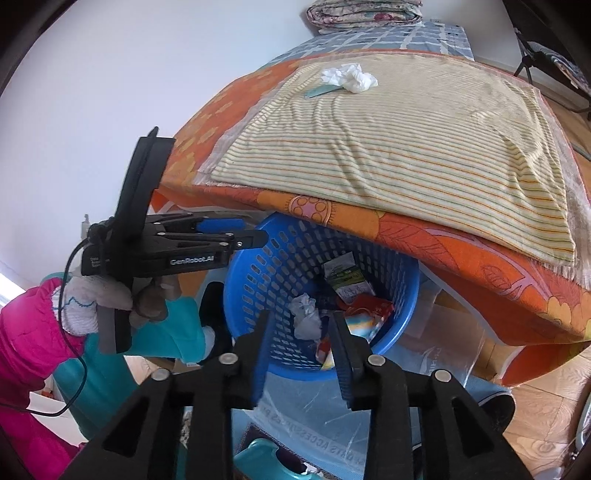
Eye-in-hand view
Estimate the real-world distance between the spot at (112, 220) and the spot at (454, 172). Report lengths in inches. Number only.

12

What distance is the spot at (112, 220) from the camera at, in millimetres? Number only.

121

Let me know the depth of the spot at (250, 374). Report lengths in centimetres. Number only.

7

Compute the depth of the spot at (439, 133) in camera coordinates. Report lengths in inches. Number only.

8

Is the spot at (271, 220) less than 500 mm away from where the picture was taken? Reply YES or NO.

YES

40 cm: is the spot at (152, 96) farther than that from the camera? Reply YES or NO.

YES

